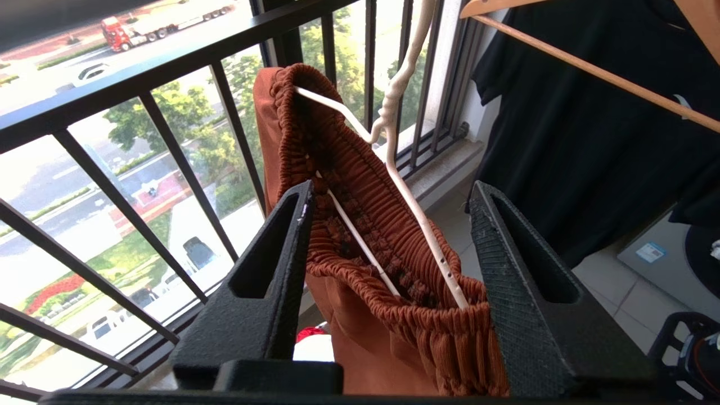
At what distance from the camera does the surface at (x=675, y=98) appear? 0.554m
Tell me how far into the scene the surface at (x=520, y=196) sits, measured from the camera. 0.867m
